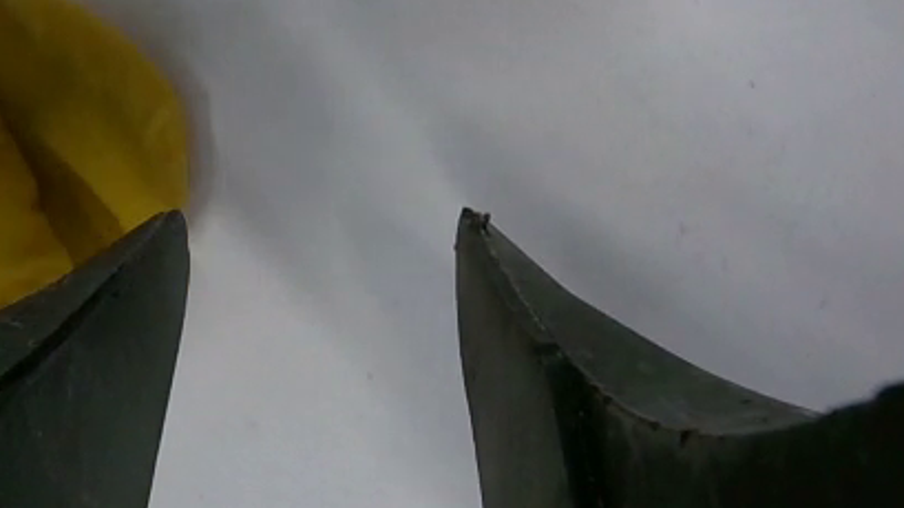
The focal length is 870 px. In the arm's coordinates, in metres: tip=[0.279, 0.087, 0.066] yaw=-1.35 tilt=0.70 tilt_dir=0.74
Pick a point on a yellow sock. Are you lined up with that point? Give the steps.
Yellow sock: at (23, 157)
Going straight down, the gripper lands at: (424, 146)
Gap right in the image ≈ -0.106 m
Gap up in the image ≈ -0.012 m
Image right, in the arm's axes = (cos(yaw), sin(yaw)) = (cos(-1.35), sin(-1.35)) = (0.219, -0.976)
Image up, in the arm's axes = (-sin(yaw), cos(yaw)) = (0.976, 0.219)
Move = gap right · image right + gap up · image up = -0.106 · (0.219, -0.976) + (-0.012) · (0.976, 0.219) = (-0.035, 0.101) m
Goal = tip + move = (0.279, 0.087) + (-0.035, 0.101) = (0.244, 0.188) m
Distance to move = √((-0.035)² + 0.101²) = 0.107 m
Lined up (within 0.02 m)? 0.107 ≥ 0.02, so no
